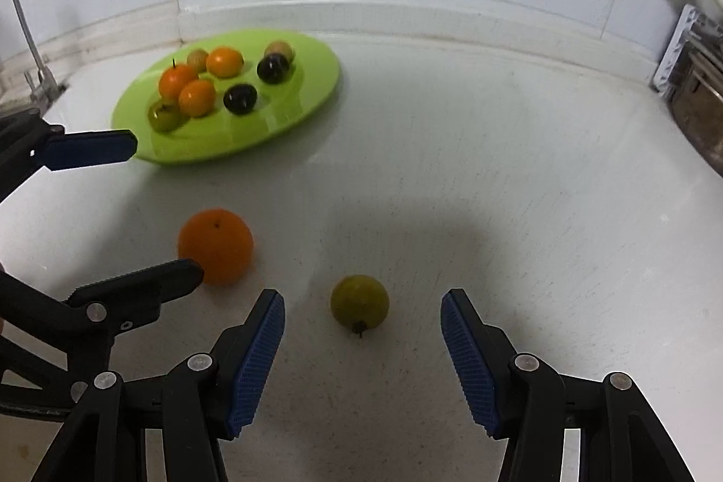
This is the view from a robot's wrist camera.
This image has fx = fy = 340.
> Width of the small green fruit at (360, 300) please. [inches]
My estimate is 1.1 in.
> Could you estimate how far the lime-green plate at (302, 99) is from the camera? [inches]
Looks like 10.3 in.
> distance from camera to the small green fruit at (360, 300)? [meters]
Looks like 0.152 m.
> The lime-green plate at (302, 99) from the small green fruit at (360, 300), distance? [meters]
It's about 0.175 m.
